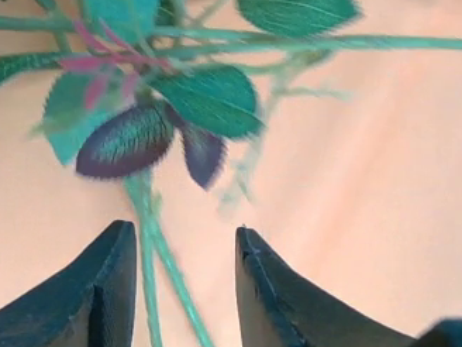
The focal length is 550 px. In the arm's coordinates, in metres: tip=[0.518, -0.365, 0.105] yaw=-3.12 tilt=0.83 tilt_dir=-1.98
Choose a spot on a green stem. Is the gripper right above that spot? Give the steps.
Green stem: at (145, 208)
Going straight down, the gripper lands at: (101, 188)
Offset right in the picture ~ 0.018 m
Offset up in the picture ~ -0.009 m
Picture right, in the arm's axes = (cos(yaw), sin(yaw)) = (cos(-3.12), sin(-3.12)) = (-1.000, -0.022)
Picture up, in the arm's axes = (-sin(yaw), cos(yaw)) = (0.022, -1.000)
Move = offset right * picture right + offset up * picture up = 0.018 * (-1.000, -0.022) + (-0.009) * (0.022, -1.000) = (-0.018, 0.009) m
Goal = tip + move = (0.518, -0.365) + (-0.018, 0.009) = (0.500, -0.356) m
Length of the move = sqrt((-0.018)**2 + 0.009**2) = 0.02012 m
Lined up (within 0.02 m)? 0.02012 >= 0.02, so no
